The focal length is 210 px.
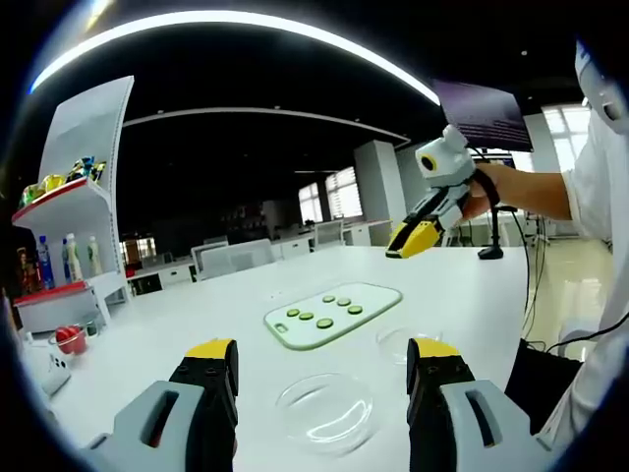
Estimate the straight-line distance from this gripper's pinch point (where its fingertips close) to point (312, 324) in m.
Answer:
0.278

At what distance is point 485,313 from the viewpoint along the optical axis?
26.2 cm

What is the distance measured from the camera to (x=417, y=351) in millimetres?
86

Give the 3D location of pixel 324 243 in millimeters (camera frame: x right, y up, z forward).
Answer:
(54, -54, 2887)

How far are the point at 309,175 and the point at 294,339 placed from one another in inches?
204.41

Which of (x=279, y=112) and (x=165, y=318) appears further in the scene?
(x=279, y=112)

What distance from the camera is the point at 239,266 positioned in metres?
1.146

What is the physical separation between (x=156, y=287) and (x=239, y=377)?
2.501 m

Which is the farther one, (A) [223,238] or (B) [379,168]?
(B) [379,168]

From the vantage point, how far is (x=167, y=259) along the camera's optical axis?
289.9cm

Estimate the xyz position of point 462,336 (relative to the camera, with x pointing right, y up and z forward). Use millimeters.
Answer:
(211, -145, 231)

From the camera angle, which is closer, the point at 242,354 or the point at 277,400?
the point at 277,400

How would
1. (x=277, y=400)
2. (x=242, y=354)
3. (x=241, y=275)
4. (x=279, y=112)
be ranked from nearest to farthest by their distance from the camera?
(x=277, y=400)
(x=242, y=354)
(x=241, y=275)
(x=279, y=112)

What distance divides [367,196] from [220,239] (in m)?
3.303

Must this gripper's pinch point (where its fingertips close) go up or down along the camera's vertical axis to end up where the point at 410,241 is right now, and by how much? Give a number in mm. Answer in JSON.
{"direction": "up", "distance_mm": 48}

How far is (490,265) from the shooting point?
0.447 metres

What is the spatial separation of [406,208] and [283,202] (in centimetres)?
310.6

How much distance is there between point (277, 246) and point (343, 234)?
116.8cm

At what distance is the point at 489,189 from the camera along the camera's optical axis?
225 mm

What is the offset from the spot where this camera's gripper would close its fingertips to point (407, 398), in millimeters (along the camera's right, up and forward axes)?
(96, -121, 36)

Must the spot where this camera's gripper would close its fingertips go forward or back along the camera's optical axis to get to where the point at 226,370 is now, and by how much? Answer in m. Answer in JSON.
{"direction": "back", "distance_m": 0.053}

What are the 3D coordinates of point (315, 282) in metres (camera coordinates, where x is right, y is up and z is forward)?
(-0.016, -0.142, 0.675)

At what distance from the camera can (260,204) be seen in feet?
14.499

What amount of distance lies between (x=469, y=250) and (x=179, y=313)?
1054mm

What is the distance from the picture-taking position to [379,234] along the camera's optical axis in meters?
4.447

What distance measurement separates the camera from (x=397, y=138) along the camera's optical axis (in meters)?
4.354

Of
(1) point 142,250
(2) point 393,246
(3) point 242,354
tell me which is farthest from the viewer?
(1) point 142,250
